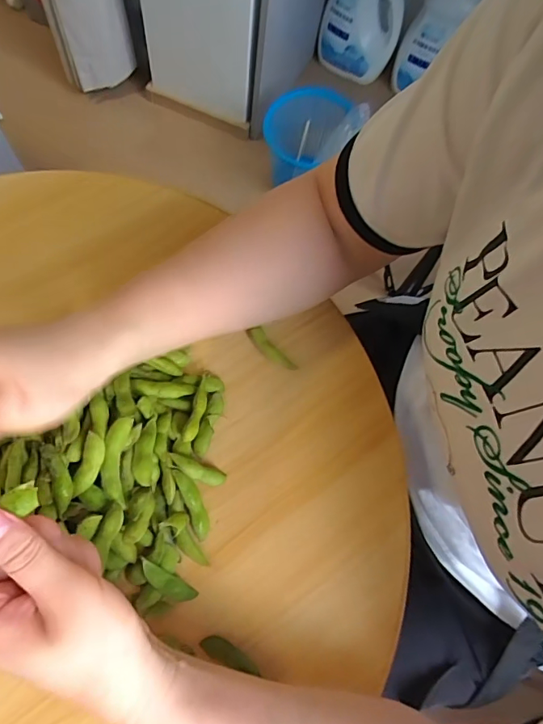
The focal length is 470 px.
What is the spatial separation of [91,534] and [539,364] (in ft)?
0.923

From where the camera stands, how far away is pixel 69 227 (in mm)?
420

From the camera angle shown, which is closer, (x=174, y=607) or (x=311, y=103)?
(x=174, y=607)

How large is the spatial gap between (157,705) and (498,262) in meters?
0.290

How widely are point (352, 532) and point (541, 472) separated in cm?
14.9

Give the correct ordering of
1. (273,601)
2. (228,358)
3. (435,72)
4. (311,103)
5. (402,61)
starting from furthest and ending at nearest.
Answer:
(402,61) → (311,103) → (228,358) → (273,601) → (435,72)

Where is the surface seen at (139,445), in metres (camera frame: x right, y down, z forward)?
(-0.099, 0.062, 0.336)

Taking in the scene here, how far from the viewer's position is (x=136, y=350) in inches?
11.02

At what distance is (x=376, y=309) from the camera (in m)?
0.619

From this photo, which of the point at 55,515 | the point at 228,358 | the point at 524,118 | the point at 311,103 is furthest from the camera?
the point at 311,103

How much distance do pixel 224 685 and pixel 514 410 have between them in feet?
0.731

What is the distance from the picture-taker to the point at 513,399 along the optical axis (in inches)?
10.62

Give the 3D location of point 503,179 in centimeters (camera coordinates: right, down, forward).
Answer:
(11.3, -9.0, 24.8)

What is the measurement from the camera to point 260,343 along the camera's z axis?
39.7cm

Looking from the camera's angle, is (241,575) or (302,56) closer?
(241,575)

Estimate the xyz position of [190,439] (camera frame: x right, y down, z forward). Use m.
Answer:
(-0.064, 0.061, 0.355)

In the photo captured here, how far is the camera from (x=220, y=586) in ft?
1.100

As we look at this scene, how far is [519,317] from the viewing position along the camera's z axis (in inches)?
9.89

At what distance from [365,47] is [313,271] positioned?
1283mm

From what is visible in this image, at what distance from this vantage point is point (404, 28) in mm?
1323

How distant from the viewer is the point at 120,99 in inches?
54.03

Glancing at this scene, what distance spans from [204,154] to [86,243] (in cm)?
111.0

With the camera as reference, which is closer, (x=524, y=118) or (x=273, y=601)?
(x=524, y=118)
